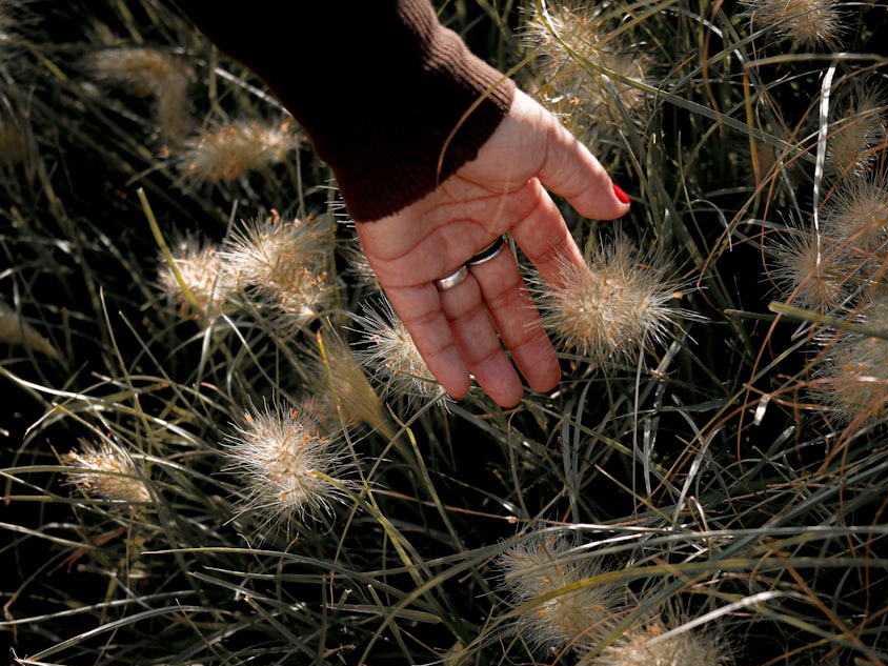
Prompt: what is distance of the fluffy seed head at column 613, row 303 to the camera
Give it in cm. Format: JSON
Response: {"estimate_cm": 62.8}

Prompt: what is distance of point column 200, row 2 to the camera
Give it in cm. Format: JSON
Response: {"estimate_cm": 65.1}

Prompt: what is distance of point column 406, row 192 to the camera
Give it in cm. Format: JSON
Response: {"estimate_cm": 65.9}

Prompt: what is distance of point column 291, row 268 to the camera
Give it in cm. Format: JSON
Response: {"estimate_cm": 70.1}

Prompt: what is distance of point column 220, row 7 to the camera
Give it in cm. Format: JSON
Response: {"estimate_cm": 65.0}

